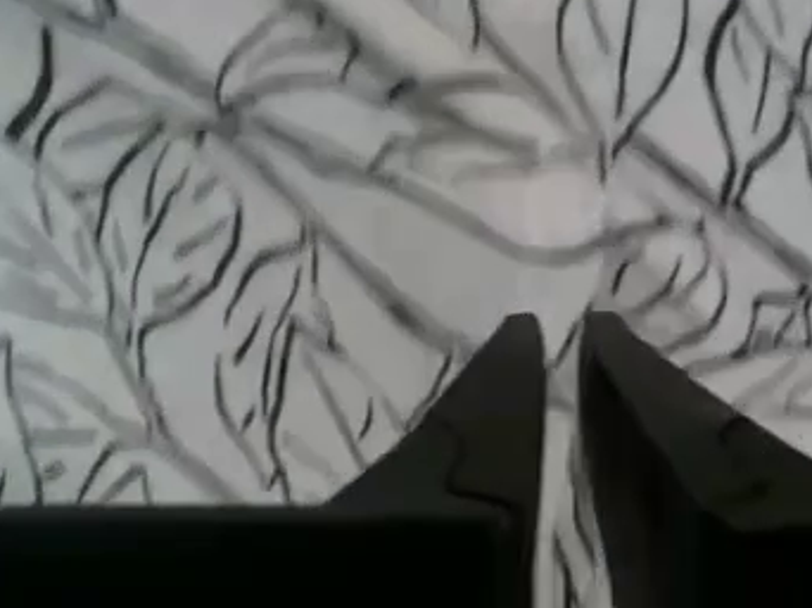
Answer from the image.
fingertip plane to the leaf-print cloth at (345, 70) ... 5.1 cm
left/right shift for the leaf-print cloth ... Left: 3.7 cm
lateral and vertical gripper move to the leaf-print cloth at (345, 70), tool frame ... Left: 3.7 cm, up: 3.1 cm
